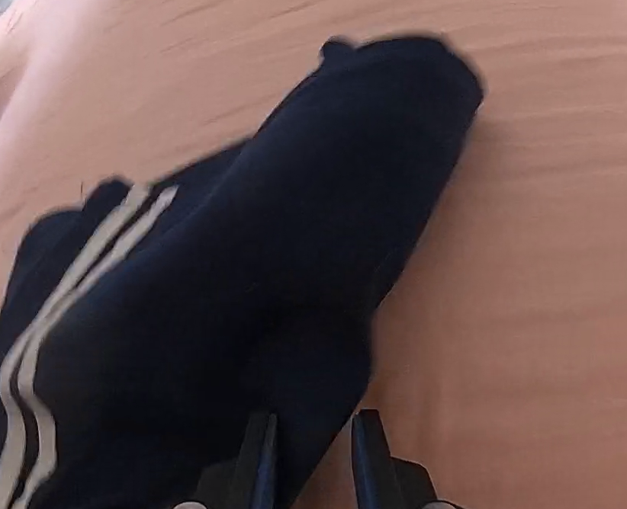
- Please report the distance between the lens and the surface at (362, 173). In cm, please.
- About 15.1 cm
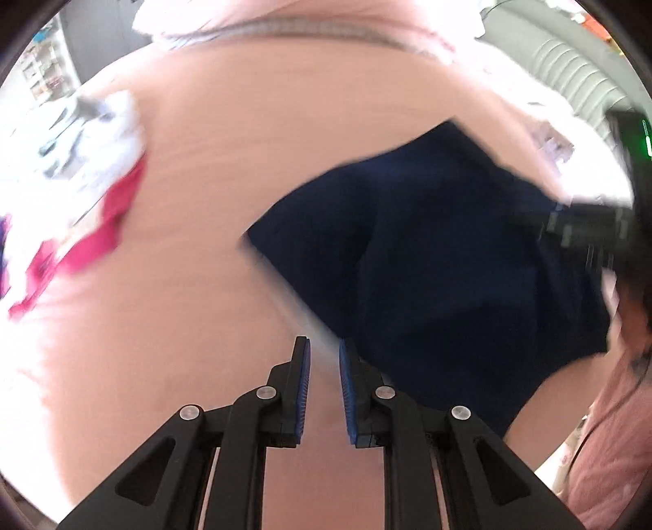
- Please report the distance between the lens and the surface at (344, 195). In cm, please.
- About 13.2 cm
